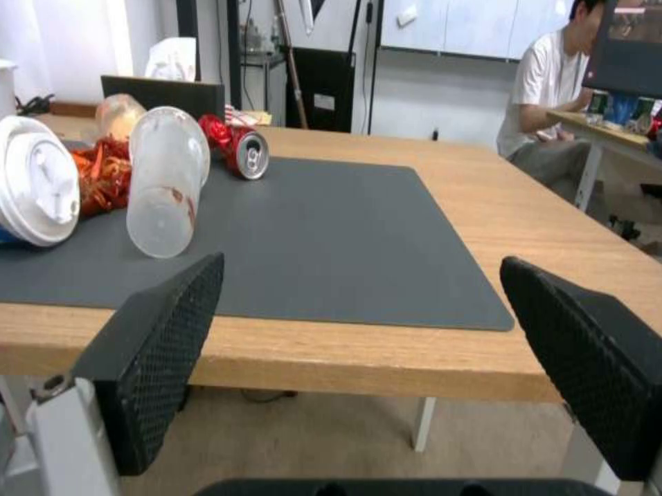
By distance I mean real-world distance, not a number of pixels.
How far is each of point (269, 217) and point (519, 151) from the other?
179.6cm

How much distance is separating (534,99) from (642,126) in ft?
1.992

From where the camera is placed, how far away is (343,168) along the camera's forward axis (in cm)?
57.8

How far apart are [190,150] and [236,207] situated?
0.076 m

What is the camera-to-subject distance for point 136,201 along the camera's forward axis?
0.950 feet

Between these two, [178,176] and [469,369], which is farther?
[178,176]

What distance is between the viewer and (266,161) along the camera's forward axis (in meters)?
0.512

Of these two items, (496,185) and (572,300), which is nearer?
(572,300)

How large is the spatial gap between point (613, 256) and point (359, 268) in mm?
285

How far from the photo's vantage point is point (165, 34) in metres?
0.893

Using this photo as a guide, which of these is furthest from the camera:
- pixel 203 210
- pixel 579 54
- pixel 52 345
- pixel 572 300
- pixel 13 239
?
pixel 579 54

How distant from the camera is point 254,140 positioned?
1.618ft

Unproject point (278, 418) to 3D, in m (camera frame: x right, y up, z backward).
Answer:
(-0.178, -0.430, -1.122)

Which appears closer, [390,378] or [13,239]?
[390,378]

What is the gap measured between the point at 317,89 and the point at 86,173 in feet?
8.024

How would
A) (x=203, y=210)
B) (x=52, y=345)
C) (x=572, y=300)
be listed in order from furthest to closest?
(x=203, y=210) > (x=52, y=345) > (x=572, y=300)

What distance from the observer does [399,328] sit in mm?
255

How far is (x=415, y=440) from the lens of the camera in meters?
1.062

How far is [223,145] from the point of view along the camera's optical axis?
0.508m

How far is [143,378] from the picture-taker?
0.070m

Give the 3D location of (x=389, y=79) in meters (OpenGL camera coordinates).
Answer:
(0.480, 1.037, -2.756)

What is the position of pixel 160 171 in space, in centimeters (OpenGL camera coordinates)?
(-15.7, 5.3, -30.9)

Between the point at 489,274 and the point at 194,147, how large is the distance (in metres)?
0.326
